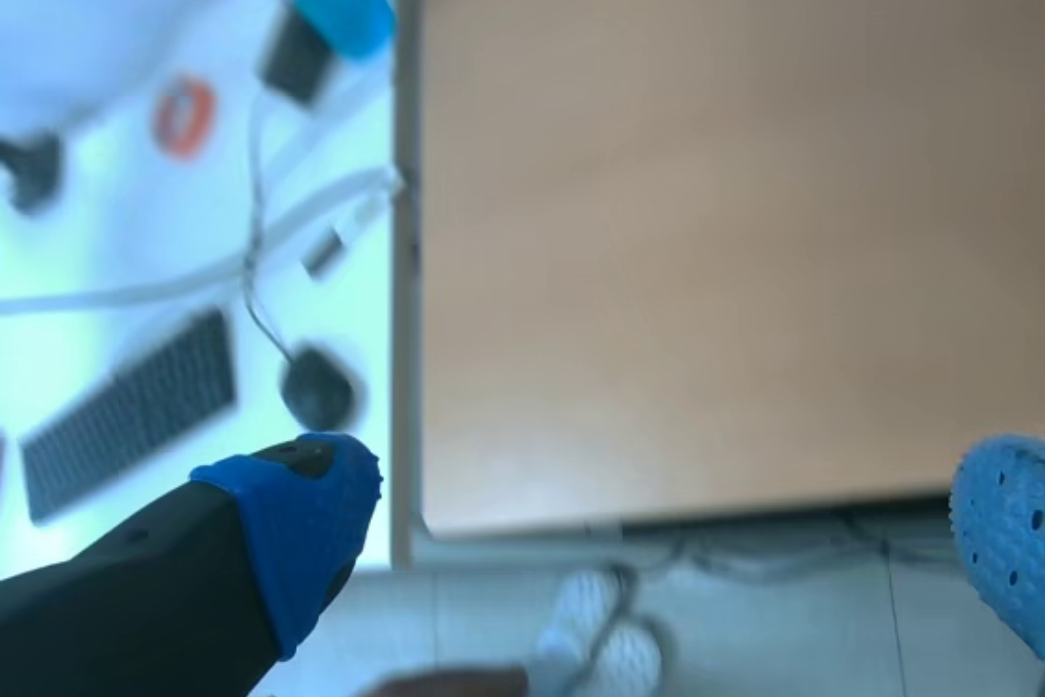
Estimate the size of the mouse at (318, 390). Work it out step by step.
Real size: about 5.8 cm
Opposite edges: (293, 416), (342, 367)
Apparent size = sqrt((342 - 293)^2 + (416 - 367)^2) = 69 px
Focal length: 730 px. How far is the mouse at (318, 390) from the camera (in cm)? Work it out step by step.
Depth = focal length * real size / apparent size = 730 * 5.8 / 69 = 61.4 cm
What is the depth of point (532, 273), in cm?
56.1
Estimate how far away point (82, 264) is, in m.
0.925
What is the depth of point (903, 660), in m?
1.070
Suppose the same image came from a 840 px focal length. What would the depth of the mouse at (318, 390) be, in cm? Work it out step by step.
Depth = focal length * real size / apparent size = 840 * 5.8 / 69 = 70.6 cm
